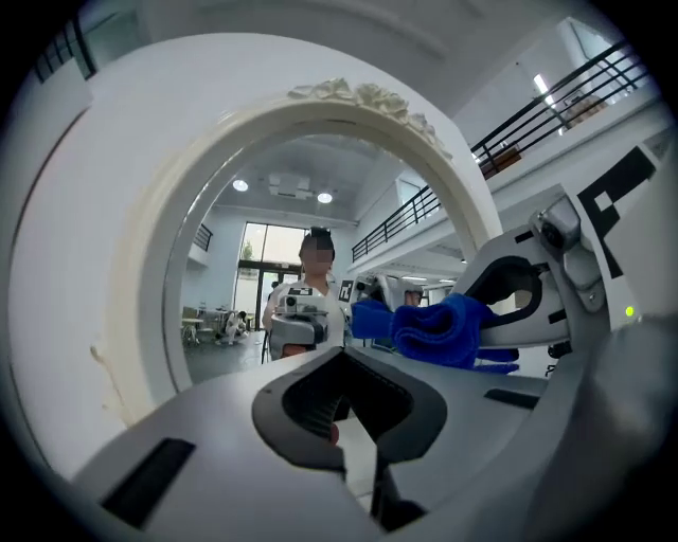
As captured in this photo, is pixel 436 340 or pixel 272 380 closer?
pixel 272 380

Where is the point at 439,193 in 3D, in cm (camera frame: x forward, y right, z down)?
(27.0, 19.3, -15.0)

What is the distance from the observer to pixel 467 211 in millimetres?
244

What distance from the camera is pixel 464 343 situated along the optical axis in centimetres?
8.0

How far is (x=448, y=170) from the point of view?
23.4 cm

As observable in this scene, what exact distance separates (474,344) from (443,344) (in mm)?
20

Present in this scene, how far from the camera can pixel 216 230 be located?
501.4 cm

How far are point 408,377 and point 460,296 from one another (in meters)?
0.068

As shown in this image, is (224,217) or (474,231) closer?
(474,231)

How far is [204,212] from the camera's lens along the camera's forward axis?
14.3cm

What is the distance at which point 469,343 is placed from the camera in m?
0.079

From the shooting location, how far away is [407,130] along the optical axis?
0.709ft

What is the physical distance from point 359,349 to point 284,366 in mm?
49

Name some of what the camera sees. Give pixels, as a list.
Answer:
- vanity mirror (238,275)

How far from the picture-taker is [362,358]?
0.289 ft

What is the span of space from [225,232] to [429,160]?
6.789m

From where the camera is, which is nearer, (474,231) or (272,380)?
(272,380)

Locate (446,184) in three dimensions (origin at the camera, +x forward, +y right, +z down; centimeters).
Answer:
(25.1, 20.0, -16.0)
